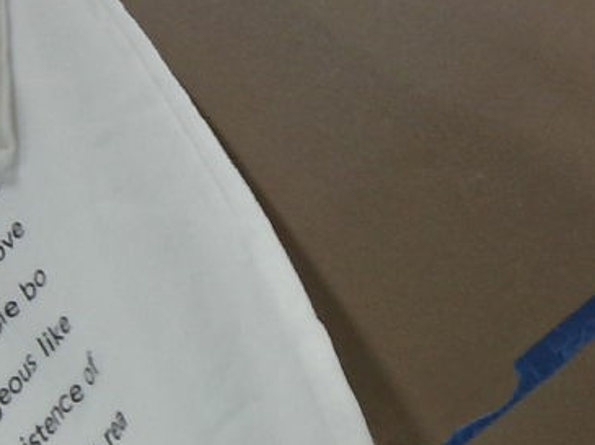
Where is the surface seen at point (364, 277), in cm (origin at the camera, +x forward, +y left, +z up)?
(25.2, -2.2, -1.8)

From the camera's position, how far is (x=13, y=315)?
263mm

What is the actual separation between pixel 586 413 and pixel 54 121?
0.202 meters

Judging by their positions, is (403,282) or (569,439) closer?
(569,439)

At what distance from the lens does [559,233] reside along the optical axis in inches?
9.18

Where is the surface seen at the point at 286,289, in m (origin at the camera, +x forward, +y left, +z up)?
(0.205, 0.003, -0.018)

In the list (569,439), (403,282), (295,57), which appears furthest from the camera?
(295,57)

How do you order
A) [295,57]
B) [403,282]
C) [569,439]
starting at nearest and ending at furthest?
[569,439], [403,282], [295,57]

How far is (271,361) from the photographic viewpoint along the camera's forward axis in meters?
0.207

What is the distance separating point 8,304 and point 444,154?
158 millimetres

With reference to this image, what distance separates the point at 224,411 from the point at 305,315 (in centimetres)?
4.4

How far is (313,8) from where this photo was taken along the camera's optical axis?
0.268 meters

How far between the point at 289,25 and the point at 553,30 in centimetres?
9.1

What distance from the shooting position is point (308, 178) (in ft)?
0.859

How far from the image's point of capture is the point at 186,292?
23.2 centimetres

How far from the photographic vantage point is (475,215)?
0.242m

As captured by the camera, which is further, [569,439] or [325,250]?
[325,250]

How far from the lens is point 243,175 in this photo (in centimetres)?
26.9

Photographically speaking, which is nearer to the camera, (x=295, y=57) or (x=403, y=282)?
(x=403, y=282)

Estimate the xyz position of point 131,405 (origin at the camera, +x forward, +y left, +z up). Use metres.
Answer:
(0.244, 0.053, -0.058)

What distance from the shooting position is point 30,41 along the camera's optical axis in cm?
28.1

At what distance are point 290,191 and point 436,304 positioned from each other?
6.3 centimetres

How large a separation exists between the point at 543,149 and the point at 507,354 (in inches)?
2.58
